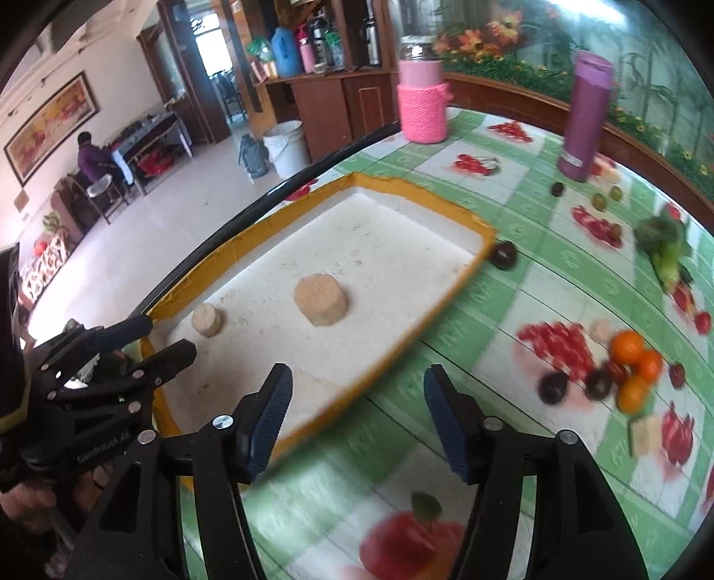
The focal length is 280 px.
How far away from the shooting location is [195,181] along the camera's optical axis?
7.360ft

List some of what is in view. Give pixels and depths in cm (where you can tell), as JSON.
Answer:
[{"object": "white foam tray", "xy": [459, 286], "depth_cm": 17.8}, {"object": "pink wrapped jar", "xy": [421, 101], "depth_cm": 32.2}, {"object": "purple flask", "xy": [582, 116]}]

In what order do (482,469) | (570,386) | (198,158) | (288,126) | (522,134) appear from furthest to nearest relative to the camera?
(198,158), (288,126), (522,134), (570,386), (482,469)

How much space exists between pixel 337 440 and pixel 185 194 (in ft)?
9.021

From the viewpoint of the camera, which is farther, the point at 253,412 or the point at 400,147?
the point at 400,147

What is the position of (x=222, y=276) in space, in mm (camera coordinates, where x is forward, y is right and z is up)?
(258, -136, 22)

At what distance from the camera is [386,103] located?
1156 millimetres

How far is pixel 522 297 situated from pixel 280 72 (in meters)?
1.833

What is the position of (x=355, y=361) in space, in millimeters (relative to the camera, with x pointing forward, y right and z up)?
(200, 0, -47)

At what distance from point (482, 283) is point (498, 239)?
0.065m

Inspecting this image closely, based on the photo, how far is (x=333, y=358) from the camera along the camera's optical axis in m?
0.205

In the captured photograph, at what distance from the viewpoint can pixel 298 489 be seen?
151 mm

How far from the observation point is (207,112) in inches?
100.40

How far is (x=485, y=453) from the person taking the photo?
65 mm

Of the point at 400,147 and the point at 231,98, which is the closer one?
the point at 400,147

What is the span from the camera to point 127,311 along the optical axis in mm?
1372

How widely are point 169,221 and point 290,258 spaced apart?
2284mm

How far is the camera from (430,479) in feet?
0.473
